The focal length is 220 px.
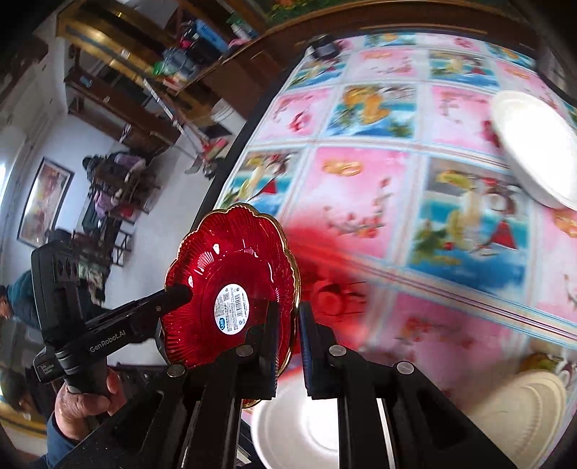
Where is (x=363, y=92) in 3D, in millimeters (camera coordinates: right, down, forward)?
(122, -244, 266)

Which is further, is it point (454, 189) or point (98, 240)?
point (98, 240)

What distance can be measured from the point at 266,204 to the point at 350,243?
0.13 meters

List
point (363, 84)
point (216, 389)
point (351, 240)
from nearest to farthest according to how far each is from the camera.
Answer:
point (216, 389)
point (351, 240)
point (363, 84)

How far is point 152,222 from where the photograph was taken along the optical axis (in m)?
2.44

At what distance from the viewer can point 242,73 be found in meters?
1.08

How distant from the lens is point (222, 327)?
18.2 cm

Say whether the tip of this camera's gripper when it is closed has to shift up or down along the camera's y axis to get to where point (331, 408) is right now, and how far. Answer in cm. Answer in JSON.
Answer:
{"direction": "down", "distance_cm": 11.5}

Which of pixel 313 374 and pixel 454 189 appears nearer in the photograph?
pixel 313 374

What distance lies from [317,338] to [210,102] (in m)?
2.25

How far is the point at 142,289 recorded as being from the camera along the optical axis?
209.1 cm

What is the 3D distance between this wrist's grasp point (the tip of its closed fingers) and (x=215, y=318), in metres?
0.09

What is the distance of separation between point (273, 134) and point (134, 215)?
3.67 m

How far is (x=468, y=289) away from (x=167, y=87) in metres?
2.28

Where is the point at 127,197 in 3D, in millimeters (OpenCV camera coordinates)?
(-2119, -694, 2370)

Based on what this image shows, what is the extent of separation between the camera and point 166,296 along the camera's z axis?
0.577 ft

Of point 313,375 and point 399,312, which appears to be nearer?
point 313,375

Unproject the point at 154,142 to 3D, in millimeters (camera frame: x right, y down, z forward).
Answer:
(-2284, -1861, 3057)

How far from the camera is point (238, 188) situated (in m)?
0.34

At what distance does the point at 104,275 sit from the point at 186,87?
371.8 cm

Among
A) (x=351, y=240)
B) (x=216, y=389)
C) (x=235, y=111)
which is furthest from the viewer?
(x=235, y=111)

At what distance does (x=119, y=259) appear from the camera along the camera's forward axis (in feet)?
9.46

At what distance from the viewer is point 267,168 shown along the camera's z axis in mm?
321

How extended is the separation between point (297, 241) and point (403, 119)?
21.1 cm

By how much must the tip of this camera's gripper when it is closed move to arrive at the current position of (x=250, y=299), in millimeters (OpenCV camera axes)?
(-29, 4, 45)

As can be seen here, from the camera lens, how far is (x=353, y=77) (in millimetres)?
289

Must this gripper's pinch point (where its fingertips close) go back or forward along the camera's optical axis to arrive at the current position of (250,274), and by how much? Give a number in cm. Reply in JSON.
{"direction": "forward", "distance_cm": 5.0}
